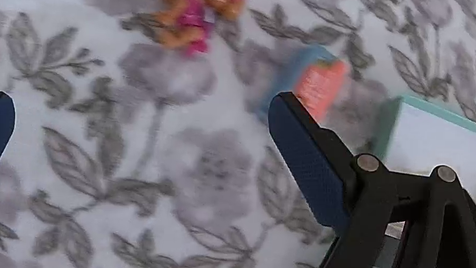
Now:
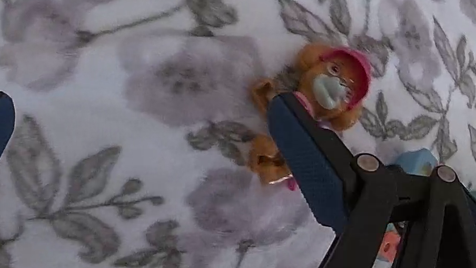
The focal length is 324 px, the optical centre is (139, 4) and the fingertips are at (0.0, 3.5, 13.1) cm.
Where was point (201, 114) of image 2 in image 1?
[129, 8]
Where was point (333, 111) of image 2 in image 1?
[215, 0]
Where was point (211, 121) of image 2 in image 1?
[135, 13]
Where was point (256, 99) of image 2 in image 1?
out of view
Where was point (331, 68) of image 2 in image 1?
out of view
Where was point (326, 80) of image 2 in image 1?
out of view
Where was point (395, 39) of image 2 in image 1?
out of view
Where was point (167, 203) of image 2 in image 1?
[105, 65]
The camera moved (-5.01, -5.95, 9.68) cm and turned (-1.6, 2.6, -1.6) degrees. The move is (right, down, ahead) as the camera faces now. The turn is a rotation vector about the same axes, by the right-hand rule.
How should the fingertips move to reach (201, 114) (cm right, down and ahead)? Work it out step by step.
Same point in image 1: (129, 8)
Lens distortion: small
Without the rotation = (129, 8) rotated by (1.6, -2.6, 1.6) degrees = (114, -2)
Disparity in y = -2 − 114 = -116 px
Pixels from centre = -2 − 4 = -6 px
Depth = (focal length × move down − pixels from centre × move ahead) ÷ disparity = (324 × (-5.95) − (-6) × 9.68) ÷ (-116) = (-1927.8 − (-58.08)) ÷ (-116) = -1869.72 ÷ (-116) = 16.1 cm
Right of the camera ≈ 3.3 cm
Down from the camera ≈ 5.8 cm
Offset = (right, down, depth) − fingertips = (3.3, 5.8, 16.1) − (0.0, 3.5, 13.1) = (3.3, 2.3, 3.0) cm
Between the fingers? no
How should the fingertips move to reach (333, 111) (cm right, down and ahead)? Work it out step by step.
Same point in image 1: (215, 0)
Lens distortion: too large to triangulate
Estimated depth ≈ 13.0 cm
Right of the camera ≈ 9.4 cm
Down from the camera ≈ 5.2 cm
Offset = (right, down, depth) − fingertips = (9.4, 5.2, 13.0) − (0.0, 3.5, 13.1) = (9.4, 1.7, -0.1) cm
Between the fingers? no
